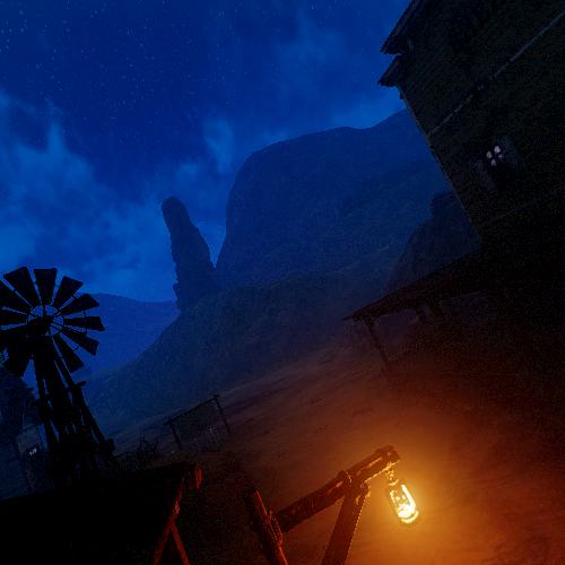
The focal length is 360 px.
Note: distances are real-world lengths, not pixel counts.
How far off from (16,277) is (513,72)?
1480 centimetres

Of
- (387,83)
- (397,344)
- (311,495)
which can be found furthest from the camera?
(397,344)

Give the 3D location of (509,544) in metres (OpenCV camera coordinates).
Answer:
(3.65, 4.25, 6.22)

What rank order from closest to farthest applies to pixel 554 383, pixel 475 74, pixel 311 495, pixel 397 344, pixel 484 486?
pixel 311 495
pixel 484 486
pixel 554 383
pixel 475 74
pixel 397 344

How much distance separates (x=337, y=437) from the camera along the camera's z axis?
535 inches

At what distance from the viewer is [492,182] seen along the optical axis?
513 inches

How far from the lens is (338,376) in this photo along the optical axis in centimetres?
2371

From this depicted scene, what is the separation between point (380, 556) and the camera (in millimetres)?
6998

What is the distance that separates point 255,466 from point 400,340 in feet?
52.4

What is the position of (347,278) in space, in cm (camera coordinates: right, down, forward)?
(973, -58, 5613)

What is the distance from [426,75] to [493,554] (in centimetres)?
1429

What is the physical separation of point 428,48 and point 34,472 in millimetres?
30611

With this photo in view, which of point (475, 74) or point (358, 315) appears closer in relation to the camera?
point (475, 74)

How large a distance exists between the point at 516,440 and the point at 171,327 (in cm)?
7145

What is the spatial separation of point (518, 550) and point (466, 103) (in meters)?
12.6

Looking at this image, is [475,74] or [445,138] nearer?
[475,74]

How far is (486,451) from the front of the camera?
9.04m

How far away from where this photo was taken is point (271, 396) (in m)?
26.7

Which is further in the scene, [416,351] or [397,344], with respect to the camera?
[397,344]

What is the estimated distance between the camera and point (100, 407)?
6326 cm

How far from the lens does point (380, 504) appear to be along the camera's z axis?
28.3 ft

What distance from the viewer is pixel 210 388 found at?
46301 millimetres

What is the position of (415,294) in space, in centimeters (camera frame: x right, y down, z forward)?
(444, 41, 1264)
